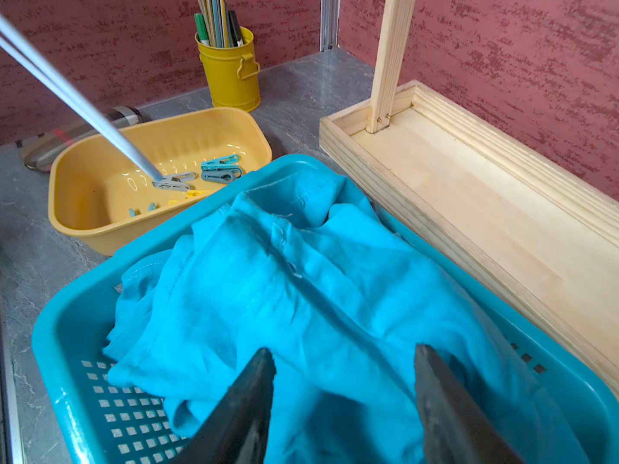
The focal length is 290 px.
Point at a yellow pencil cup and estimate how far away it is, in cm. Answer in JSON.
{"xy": [232, 68], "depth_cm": 48.8}
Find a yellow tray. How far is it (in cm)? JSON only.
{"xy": [100, 185], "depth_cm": 40.7}
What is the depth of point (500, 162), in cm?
49.4
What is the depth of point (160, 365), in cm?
16.1
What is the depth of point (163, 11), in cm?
54.5
